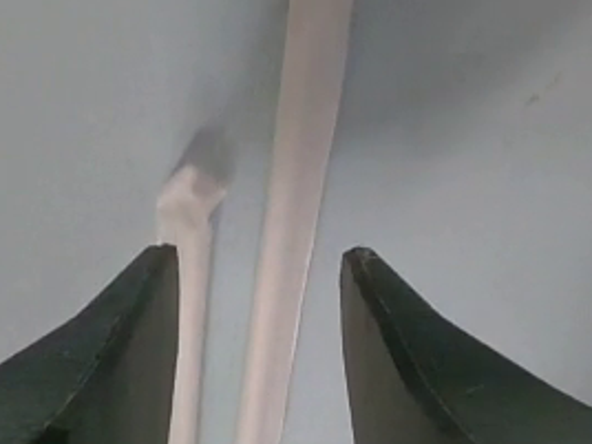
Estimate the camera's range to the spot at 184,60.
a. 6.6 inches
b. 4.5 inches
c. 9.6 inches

a. 6.6 inches

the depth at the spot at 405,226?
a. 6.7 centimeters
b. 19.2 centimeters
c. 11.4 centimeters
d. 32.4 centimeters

b. 19.2 centimeters

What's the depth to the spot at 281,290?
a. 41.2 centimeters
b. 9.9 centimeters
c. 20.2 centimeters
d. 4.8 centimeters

c. 20.2 centimeters

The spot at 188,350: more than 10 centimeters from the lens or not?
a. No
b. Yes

b. Yes

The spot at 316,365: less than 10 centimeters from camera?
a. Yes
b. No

b. No

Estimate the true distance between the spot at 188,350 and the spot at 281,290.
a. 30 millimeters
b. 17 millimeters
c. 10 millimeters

a. 30 millimeters

